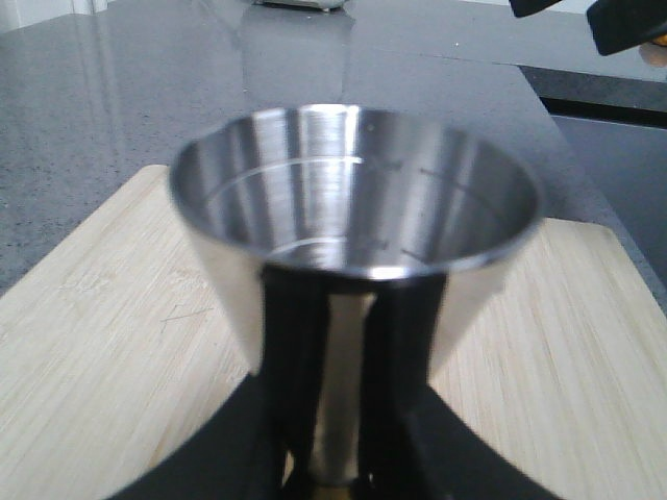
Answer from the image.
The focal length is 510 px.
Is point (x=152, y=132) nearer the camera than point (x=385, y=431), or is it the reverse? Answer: Point (x=385, y=431)
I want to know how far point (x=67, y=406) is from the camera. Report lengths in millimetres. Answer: 166mm
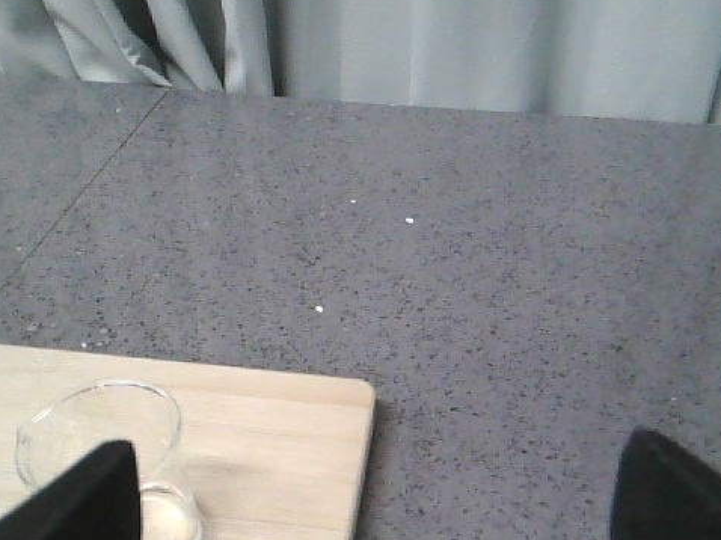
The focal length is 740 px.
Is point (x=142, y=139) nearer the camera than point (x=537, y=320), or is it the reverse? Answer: Point (x=537, y=320)
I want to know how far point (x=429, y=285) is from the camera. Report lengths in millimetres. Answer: 415mm
